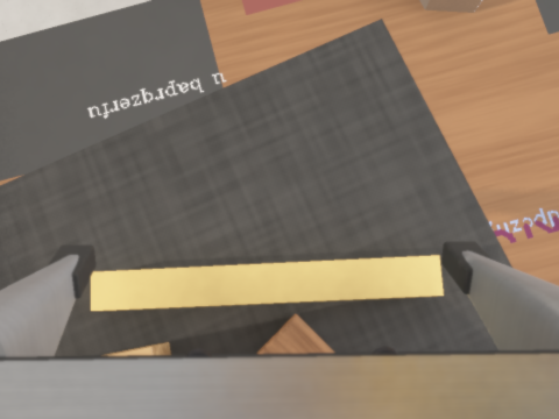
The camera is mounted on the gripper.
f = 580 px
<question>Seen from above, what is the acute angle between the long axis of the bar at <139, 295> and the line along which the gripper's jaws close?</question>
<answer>approx. 2 deg</answer>
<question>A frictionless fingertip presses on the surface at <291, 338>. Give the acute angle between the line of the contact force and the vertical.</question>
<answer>approx. 0 deg</answer>
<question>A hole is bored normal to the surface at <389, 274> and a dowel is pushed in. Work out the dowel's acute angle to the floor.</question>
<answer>approx. 90 deg</answer>
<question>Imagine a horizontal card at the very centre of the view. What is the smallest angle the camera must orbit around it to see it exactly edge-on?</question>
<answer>approx. 80 deg</answer>
